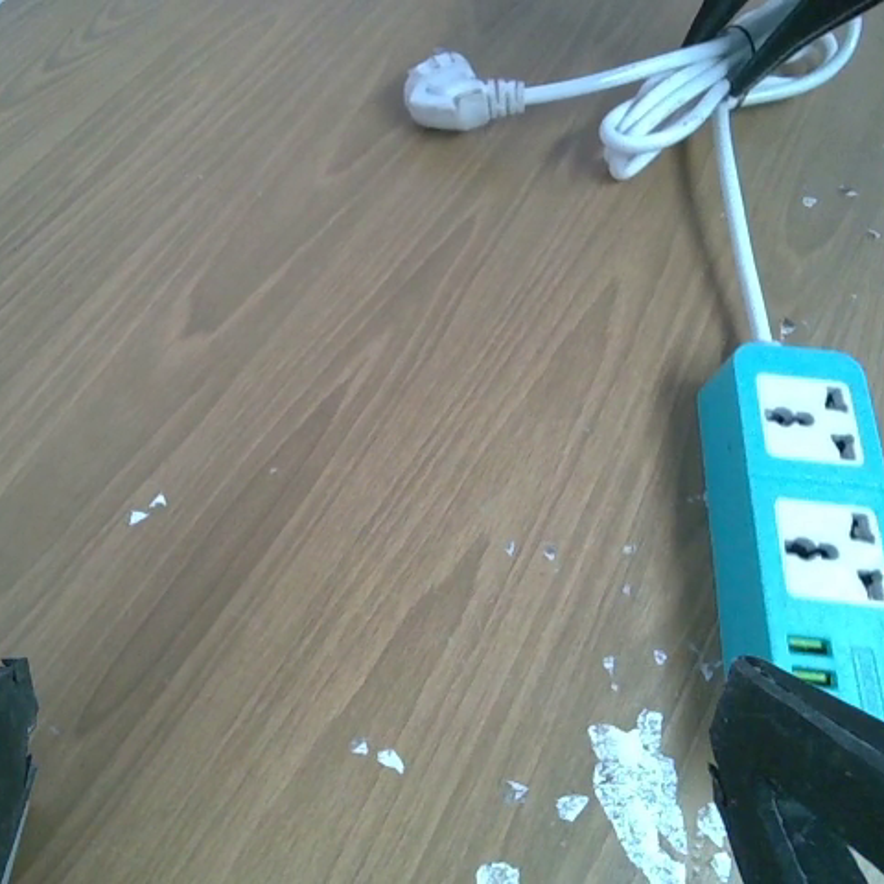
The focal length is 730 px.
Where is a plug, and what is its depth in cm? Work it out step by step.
Location: (446, 96)
Edge pixels: (406, 90), (523, 90)
Size in pixels = 523 − 406 = 117 px
True size ≈ 5.6 cm
Distance = focal length × true size ÷ size in pixels = 730 × 5.6 ÷ 117 = 34.9 cm
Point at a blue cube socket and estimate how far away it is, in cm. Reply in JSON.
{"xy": [805, 535], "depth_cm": 22.9}
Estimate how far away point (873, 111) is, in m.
0.372
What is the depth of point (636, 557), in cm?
26.2
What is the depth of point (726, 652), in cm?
24.2
